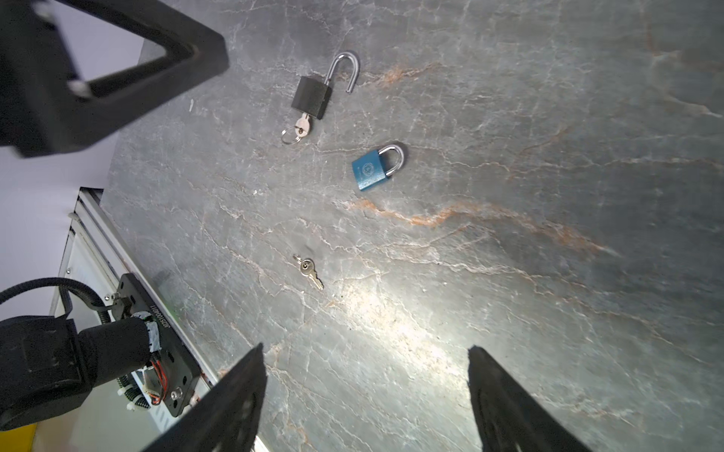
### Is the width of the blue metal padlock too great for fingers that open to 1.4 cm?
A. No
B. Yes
B. Yes

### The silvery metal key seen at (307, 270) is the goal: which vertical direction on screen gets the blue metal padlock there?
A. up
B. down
B. down

